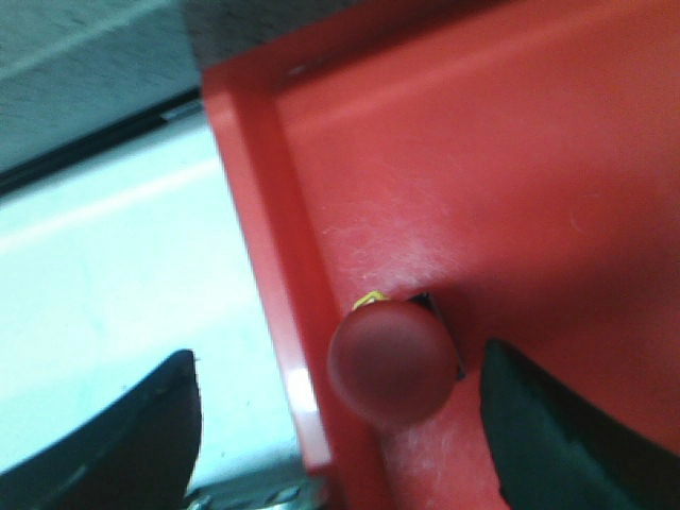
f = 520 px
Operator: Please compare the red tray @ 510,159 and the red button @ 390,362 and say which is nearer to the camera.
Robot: The red button, it seems.
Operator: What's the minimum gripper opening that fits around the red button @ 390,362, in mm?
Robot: Just about 37 millimeters.
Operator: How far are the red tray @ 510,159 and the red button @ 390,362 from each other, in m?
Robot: 0.116 meters
